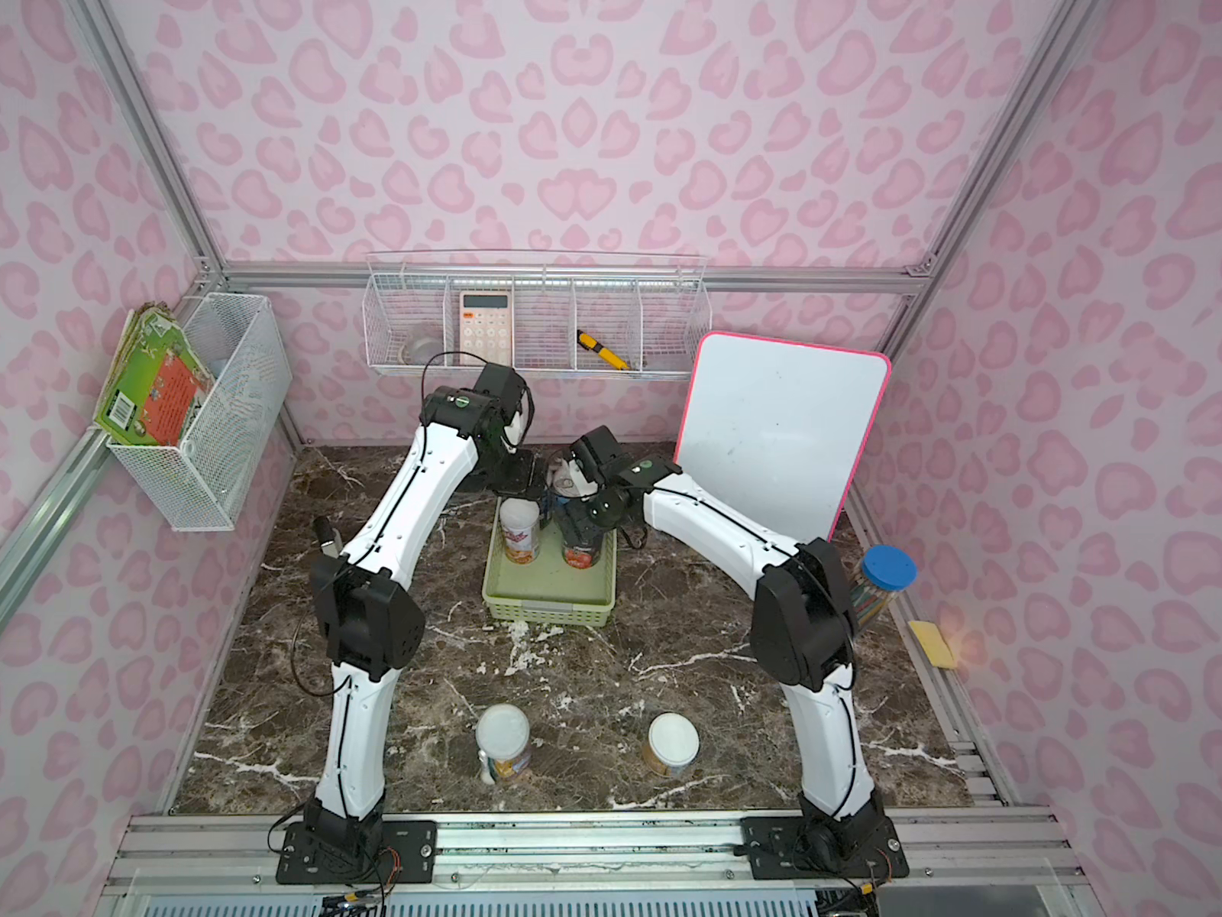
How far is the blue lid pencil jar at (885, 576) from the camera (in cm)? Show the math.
Edge pixels: (871, 603), (899, 548)
Physical size ≈ 8.8 cm
Size in the image = √((899 − 871)² + (603 − 548)²) = 62 px
Focal length ≈ 570 px
Depth = focal length × physical size / size in the image = 570 × 8.8 / 62 = 80.9 cm
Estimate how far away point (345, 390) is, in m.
1.199
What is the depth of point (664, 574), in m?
1.026
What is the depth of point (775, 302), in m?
1.030
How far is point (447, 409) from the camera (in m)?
0.636
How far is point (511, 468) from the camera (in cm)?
78.8
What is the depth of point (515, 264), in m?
0.974
